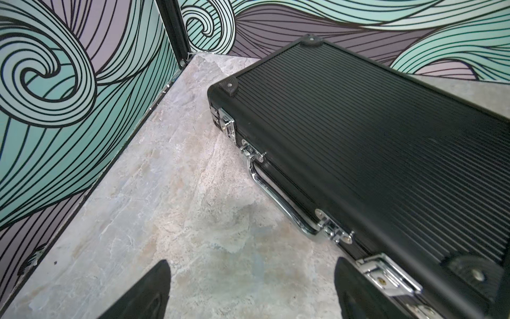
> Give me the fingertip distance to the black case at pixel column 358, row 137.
about 15.2 cm
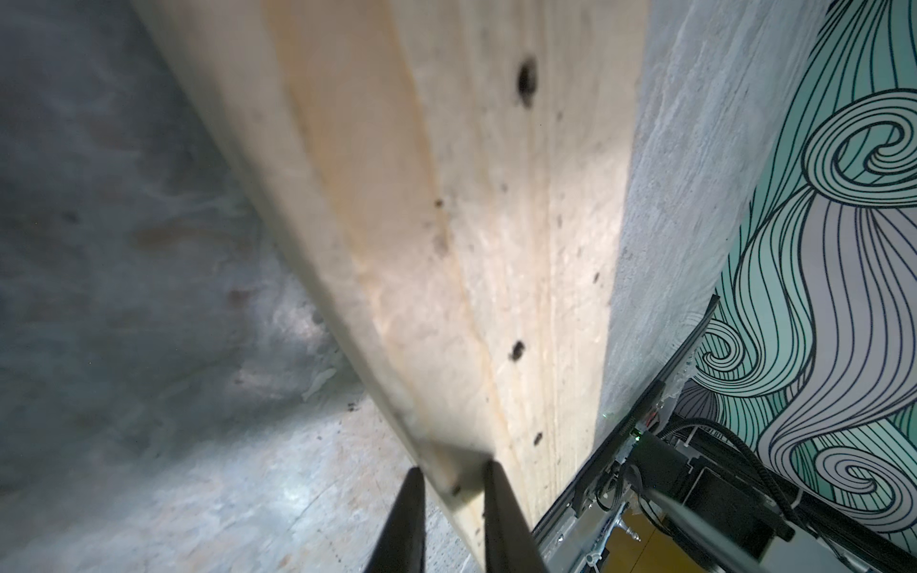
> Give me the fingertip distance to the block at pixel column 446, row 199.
about 7.7 cm
